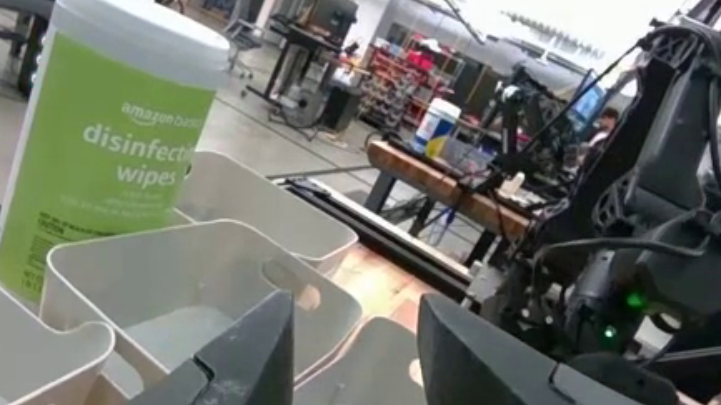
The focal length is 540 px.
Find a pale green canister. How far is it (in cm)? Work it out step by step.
Pixel: (109, 112)
Edge pixels: (22, 129), (182, 180)
Span in the image = √((182 − 22)² + (180 − 129)²) = 168 px
Physical span ≈ 9.9 cm
Depth = focal length × physical span / span in the image = 540 × 9.9 / 168 = 31.8 cm
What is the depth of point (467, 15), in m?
4.748
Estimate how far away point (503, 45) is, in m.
4.719
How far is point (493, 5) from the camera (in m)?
4.688
